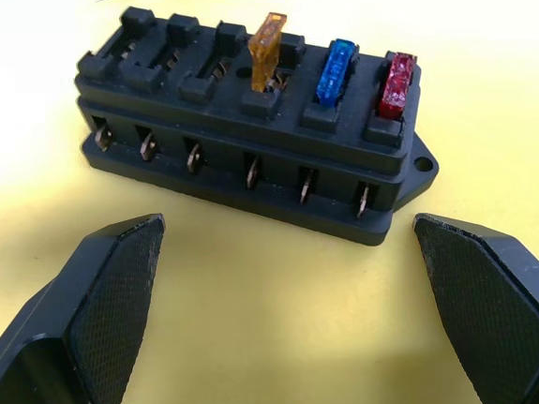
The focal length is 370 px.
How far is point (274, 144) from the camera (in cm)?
9.3
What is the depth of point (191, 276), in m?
0.101
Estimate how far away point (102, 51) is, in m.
0.105
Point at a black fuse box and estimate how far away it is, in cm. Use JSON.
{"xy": [178, 122], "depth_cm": 10.1}
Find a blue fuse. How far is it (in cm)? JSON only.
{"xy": [343, 48], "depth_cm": 9.5}
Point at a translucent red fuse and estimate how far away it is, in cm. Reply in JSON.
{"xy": [393, 101], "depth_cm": 8.5}
